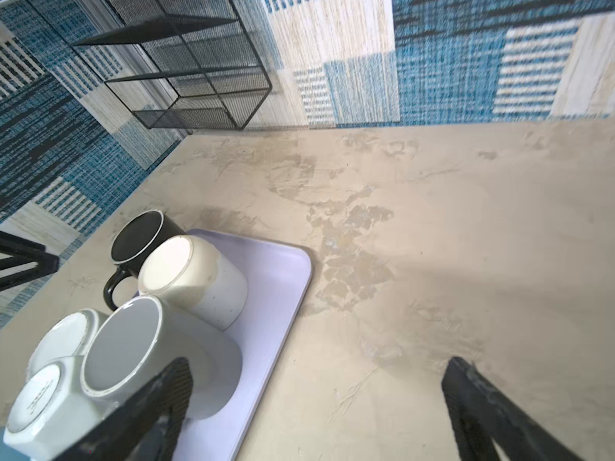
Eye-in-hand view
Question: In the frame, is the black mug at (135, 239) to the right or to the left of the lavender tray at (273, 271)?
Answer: left

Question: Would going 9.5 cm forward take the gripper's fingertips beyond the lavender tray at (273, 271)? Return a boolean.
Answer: false

